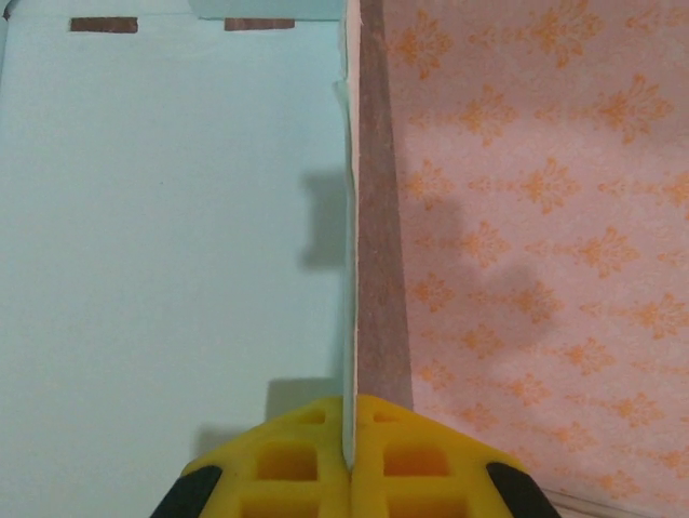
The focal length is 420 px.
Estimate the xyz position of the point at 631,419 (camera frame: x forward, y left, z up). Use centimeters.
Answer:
(51.5, -35.5, -19.8)

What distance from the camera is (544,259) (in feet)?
1.512

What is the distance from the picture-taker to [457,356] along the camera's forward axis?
57.6 cm

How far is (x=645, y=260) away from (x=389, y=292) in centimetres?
26.4

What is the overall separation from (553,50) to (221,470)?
421mm

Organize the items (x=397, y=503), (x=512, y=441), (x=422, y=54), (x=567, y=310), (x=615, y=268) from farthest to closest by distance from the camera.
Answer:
(x=512, y=441), (x=567, y=310), (x=615, y=268), (x=422, y=54), (x=397, y=503)

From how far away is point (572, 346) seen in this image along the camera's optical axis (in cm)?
50.1

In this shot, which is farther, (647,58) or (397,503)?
(647,58)

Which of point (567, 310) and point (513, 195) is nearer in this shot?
point (513, 195)

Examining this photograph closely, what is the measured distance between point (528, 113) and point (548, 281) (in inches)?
7.45

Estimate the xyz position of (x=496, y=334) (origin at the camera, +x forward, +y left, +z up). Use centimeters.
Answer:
(53.4, -19.3, -9.6)

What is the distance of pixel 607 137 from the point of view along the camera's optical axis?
38.0cm

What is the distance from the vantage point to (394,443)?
0.235 feet

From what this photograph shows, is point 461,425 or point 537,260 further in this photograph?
point 461,425

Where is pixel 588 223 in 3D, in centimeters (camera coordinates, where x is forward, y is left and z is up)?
(42.4, -24.8, 3.6)

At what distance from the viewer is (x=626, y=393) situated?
1.643ft

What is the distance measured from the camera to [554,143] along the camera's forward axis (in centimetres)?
40.1

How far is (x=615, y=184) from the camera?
39.6 centimetres

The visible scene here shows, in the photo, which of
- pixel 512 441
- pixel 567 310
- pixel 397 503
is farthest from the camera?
pixel 512 441

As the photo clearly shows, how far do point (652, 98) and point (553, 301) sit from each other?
0.226 meters

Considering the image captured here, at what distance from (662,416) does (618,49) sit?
16.55 inches

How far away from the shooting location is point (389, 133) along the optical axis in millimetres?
446

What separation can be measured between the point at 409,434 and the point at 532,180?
0.411 metres
